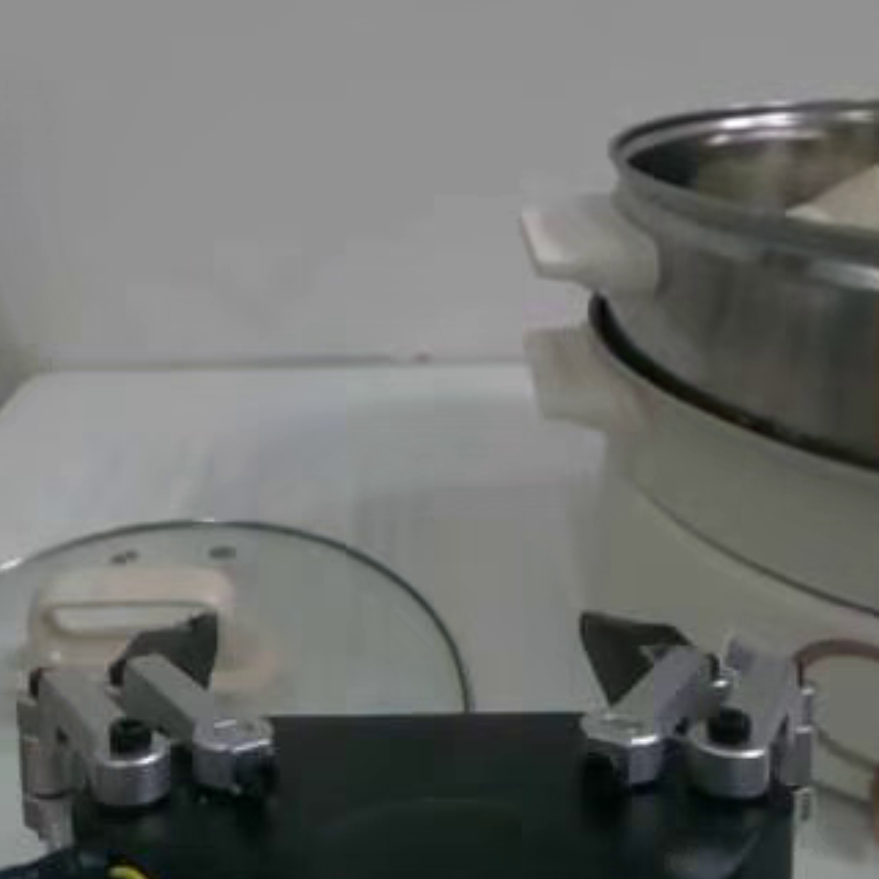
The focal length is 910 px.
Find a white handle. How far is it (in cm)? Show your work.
Position in the image: (594, 254)
Edges: (528, 245), (655, 245)
Apparent size = 655 − 528 = 127 px
Real size ≈ 4.7 cm
Distance from the camera = focal length × real size ÷ apparent size = 910 × 4.7 ÷ 127 = 33.7 cm
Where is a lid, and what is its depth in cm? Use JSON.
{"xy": [336, 646], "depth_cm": 43.2}
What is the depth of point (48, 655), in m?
0.381
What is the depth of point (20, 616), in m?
0.458
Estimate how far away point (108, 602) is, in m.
0.365
